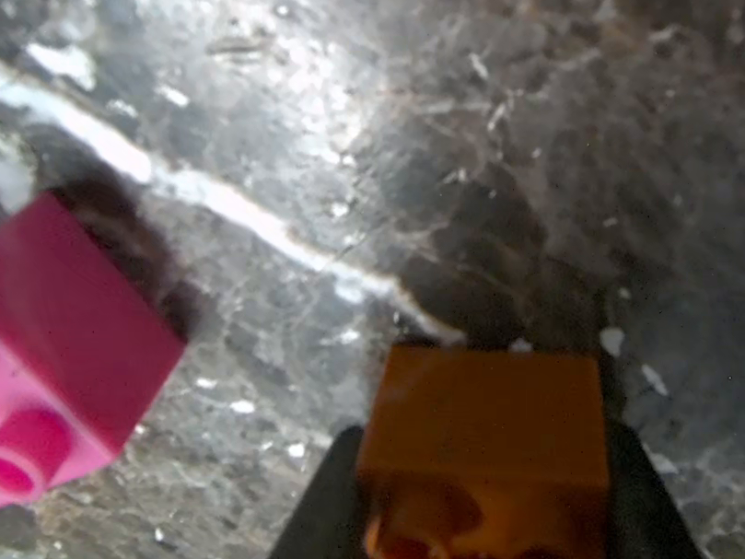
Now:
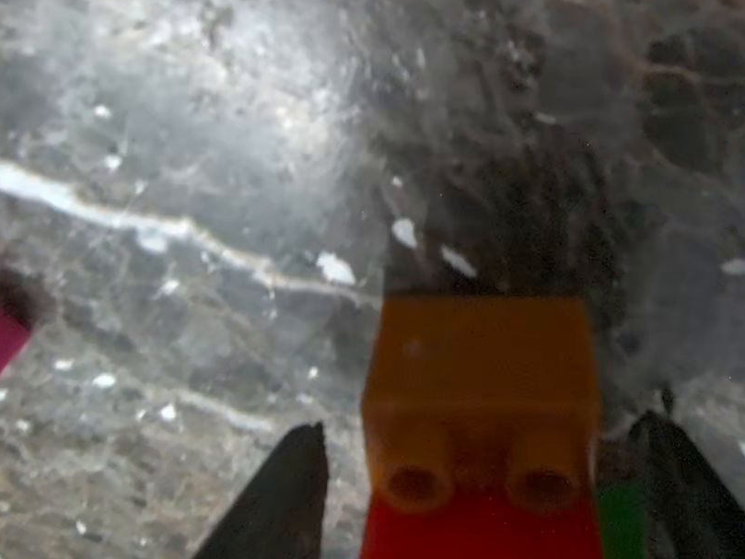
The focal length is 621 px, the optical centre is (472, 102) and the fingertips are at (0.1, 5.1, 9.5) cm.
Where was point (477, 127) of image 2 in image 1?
[728, 263]
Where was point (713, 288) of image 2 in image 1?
out of view
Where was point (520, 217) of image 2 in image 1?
[735, 354]
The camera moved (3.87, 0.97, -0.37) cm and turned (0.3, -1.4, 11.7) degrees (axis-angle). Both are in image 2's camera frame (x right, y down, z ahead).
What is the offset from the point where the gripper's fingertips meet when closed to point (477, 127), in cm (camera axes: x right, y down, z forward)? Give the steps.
In image 1: (728, 263)
Lens distortion: small
With the camera's turn undone = (728, 263) rotated by (-0.3, 1.4, -11.7) degrees = (774, 211)
Parallax in x = 774 - 477 = 297 px
Pixels from centre = 774 - 472 = 302 px
Depth = (focal length * move right - pixels from centre * move ahead) / parallax = (621 * 3.87 - 302 * (-0.37)) / 297 = (2403.27 - (-111.74)) / 297 = 2515.01 / 297 = 8.5 cm
Right of the camera = (x - centre x) * depth / focal length = (477 - 472) * 8.5 / 621 = 0.1 cm
Down from the camera = (y - centre y) * depth / focal length = (127 - 102) * 8.5 / 621 = 0.3 cm
Offset = (right, down, depth) - fingertips = (0.1, 0.3, 8.5) - (0.1, 5.1, 9.5) = (0.0, -4.8, -1.0) cm
Between the fingers? no
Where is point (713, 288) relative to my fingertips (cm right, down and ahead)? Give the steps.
In image 1: out of view, so can't triangulate
Estimated depth ~ 9.5 cm
Right of the camera ~ 3.7 cm
Down from the camera ~ 2.7 cm
Offset = (right, down, depth) - fingertips = (3.7, 2.7, 9.5) - (0.1, 5.1, 9.5) = (3.6, -2.4, 0.0) cm
Between the fingers? no
